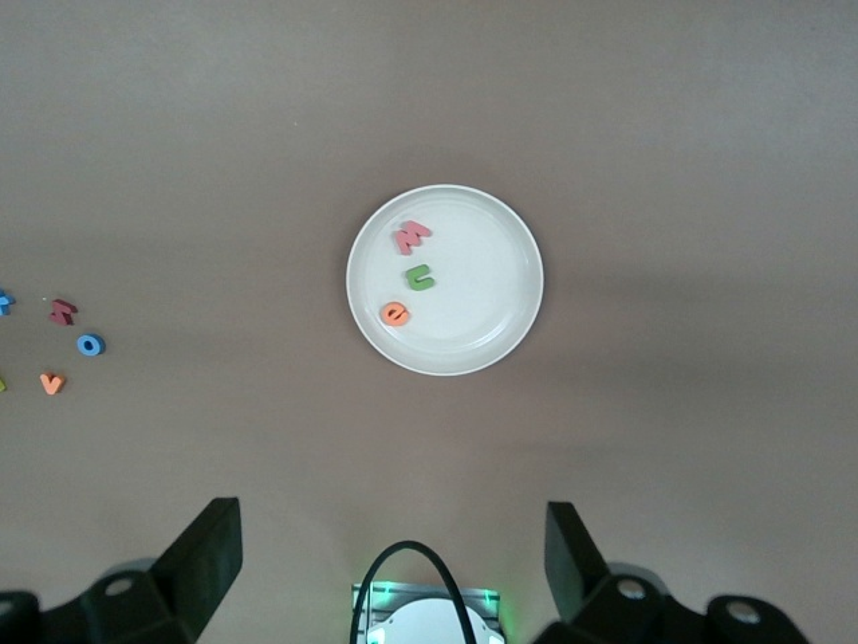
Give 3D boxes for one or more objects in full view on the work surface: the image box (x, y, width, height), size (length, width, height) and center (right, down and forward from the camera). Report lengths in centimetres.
- white plate: [347, 185, 196, 191], [19.4, 19.3, 1.9], [1.6, -3.9, 53.9] cm

